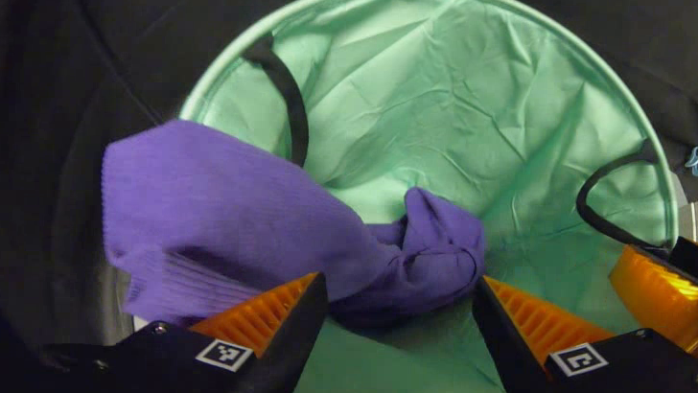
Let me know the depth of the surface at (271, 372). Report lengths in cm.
8.0 centimeters
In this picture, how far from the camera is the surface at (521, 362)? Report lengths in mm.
75 millimeters
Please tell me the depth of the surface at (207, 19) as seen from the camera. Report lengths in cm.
60.3 centimeters
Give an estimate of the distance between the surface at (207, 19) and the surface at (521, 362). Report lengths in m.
0.882 meters
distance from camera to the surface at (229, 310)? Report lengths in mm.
111 millimeters
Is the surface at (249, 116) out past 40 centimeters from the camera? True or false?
false
